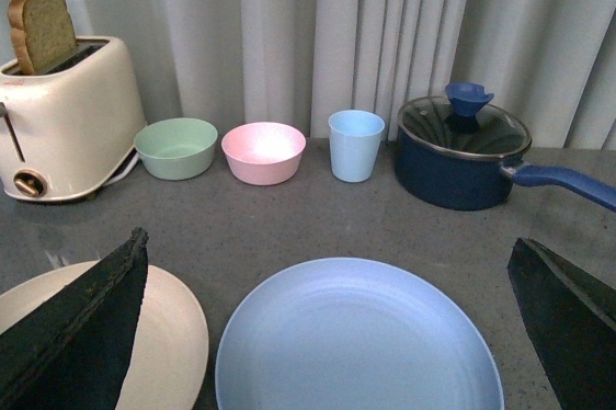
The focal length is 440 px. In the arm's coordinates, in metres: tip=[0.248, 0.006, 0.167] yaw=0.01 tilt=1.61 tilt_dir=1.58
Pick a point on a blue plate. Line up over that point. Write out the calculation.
Blue plate: pixel (355, 344)
Where the gripper would land: below the picture
Offset right in the picture ≈ 0.041 m
Offset up in the picture ≈ 0.179 m
Picture right, in the arm's axes = (cos(yaw), sin(yaw)) = (cos(0.01), sin(0.01)) = (1.000, 0.010)
Picture up, in the arm's axes = (-sin(yaw), cos(yaw)) = (-0.010, 1.000)
Move = offset right × picture right + offset up × picture up = 0.041 × (1.000, 0.010) + 0.179 × (-0.010, 1.000) = (0.039, 0.179) m
New position = tip + move = (0.248, 0.006) + (0.039, 0.179) = (0.287, 0.185) m
Length of the move = √(0.039² + 0.179²) = 0.183 m
Lined up already (within 0.02 m)? 0.183 ≥ 0.02, so no
